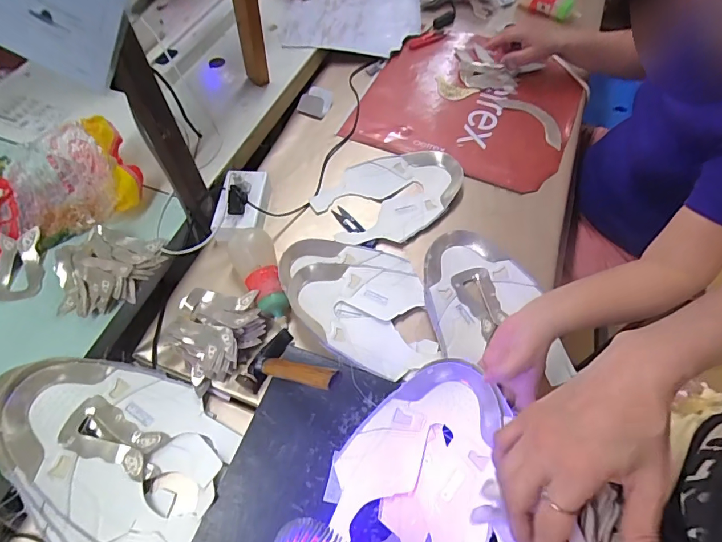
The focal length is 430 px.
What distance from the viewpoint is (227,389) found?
22.59 inches

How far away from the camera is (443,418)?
51.6cm

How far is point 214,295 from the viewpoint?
611 mm

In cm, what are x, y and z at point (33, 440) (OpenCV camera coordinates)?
(-36.2, 18.7, 48.1)

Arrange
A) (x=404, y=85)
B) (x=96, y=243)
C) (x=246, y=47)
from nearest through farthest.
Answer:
(x=96, y=243)
(x=246, y=47)
(x=404, y=85)

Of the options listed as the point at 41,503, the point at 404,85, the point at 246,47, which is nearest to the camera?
the point at 41,503

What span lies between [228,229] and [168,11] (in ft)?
1.847

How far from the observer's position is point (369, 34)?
948mm

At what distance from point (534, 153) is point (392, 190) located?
275 millimetres

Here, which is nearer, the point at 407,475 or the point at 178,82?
the point at 407,475

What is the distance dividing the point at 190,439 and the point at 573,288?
50.2 centimetres

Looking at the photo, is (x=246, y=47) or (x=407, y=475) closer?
(x=407, y=475)

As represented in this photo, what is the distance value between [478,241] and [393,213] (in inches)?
5.71

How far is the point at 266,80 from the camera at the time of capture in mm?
829

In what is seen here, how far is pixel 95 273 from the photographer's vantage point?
1.942 feet

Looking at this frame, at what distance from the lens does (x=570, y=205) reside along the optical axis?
2.414 feet

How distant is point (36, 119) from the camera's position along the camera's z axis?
0.800 m

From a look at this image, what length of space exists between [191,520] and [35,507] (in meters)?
0.161

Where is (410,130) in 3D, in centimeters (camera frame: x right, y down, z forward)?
(9.5, -26.6, 82.3)

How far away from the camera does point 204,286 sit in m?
0.696

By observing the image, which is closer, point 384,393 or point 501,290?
point 384,393

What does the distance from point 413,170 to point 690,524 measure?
60.3 centimetres

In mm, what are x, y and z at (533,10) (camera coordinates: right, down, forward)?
(404, -610, 1016)
